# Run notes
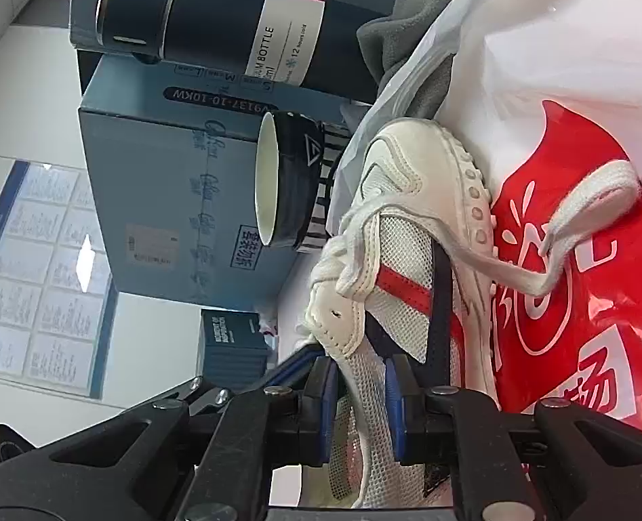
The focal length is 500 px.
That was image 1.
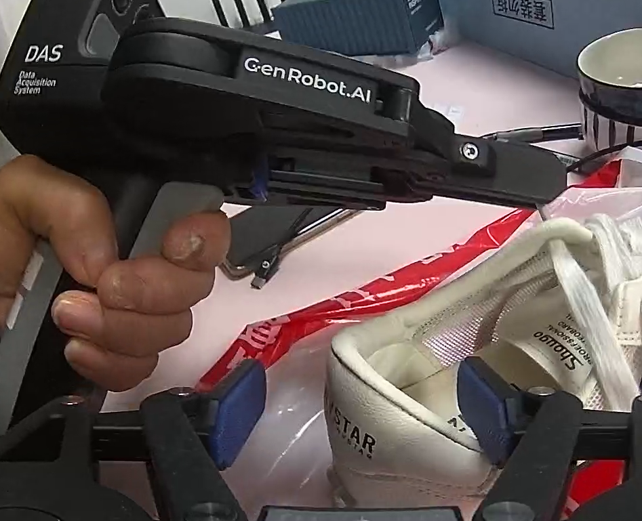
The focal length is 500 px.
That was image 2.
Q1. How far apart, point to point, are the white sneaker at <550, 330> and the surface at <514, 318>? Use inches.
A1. 0.6 inches

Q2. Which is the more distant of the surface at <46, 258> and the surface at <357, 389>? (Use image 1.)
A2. The surface at <46, 258>

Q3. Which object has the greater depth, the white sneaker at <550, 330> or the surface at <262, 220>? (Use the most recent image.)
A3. The surface at <262, 220>

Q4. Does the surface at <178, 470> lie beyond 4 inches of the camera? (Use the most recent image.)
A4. No

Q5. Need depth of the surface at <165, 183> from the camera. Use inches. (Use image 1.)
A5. 22.0 inches

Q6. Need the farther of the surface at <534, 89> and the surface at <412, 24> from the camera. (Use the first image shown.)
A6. The surface at <412, 24>

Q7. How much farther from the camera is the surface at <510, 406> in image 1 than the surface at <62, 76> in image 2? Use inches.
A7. 1.9 inches

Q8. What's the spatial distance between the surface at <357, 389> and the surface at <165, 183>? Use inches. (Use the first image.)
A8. 18.5 inches

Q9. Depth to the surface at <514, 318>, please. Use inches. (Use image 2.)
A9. 6.1 inches

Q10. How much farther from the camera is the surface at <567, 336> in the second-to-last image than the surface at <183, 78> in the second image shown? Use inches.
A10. 1.6 inches

